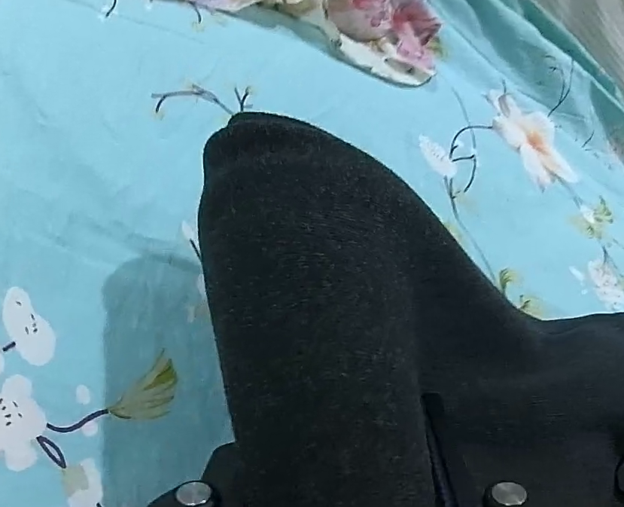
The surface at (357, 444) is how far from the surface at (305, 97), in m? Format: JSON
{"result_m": 0.233}
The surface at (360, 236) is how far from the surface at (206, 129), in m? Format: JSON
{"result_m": 0.142}
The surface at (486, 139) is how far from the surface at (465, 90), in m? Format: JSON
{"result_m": 0.062}
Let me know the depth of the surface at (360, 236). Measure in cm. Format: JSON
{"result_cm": 11.1}
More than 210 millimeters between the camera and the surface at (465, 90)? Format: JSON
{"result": true}
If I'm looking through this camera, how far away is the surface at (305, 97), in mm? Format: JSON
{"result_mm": 274}
